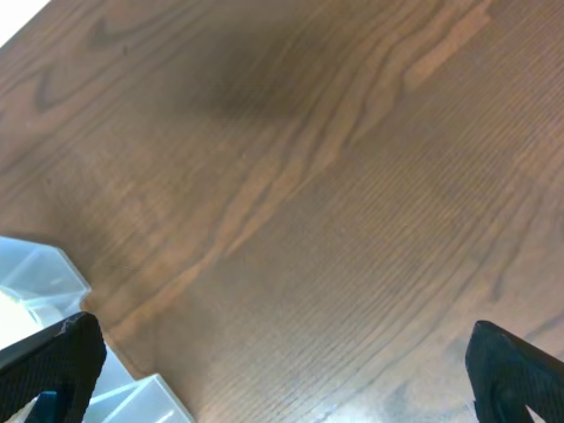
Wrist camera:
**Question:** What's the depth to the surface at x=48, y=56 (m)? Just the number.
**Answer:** 0.408

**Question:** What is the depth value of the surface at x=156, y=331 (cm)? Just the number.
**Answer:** 35.4

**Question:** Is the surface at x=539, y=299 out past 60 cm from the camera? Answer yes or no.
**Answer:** no

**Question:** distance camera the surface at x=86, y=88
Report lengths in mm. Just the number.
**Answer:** 396

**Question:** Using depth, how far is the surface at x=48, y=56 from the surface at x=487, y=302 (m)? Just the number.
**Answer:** 0.496

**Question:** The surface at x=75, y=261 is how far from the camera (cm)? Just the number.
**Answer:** 37.5

